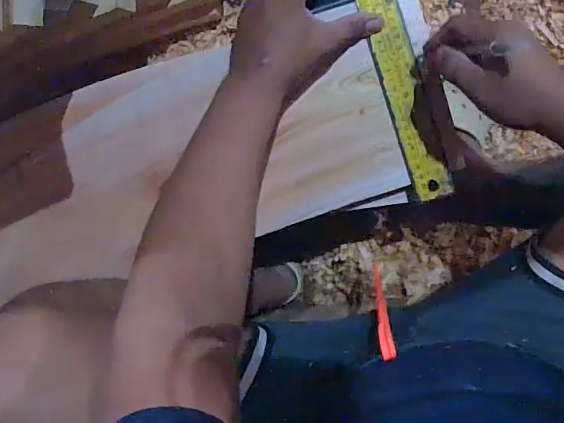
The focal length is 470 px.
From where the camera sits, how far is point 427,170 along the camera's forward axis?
1.457ft

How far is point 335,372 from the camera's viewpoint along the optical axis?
35.2 cm

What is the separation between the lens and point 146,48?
679mm

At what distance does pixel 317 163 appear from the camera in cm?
46.3

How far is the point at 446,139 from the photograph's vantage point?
1.440 ft

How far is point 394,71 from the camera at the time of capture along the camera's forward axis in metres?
0.434

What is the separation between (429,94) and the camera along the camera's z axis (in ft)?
1.418

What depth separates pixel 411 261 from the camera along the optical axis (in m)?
0.621

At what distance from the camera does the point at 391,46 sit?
430mm
